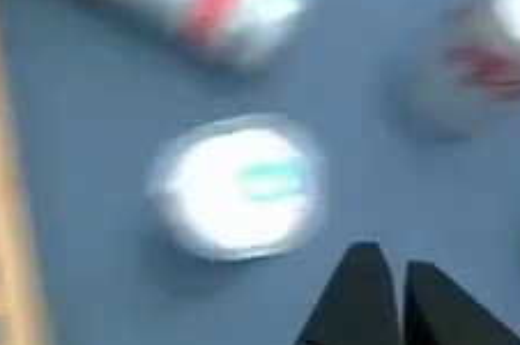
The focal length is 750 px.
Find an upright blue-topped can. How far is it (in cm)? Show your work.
Position in the image: (240, 185)
Endpoints: (225, 119), (253, 259)
Size in the image = √((253 − 225)² + (259 − 119)²) = 143 px
Real size ≈ 4.9 cm
Distance = focal length × real size ÷ size in the image = 750 × 4.9 ÷ 143 = 25.7 cm
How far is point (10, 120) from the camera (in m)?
0.363
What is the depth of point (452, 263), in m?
0.413
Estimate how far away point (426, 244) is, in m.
0.412
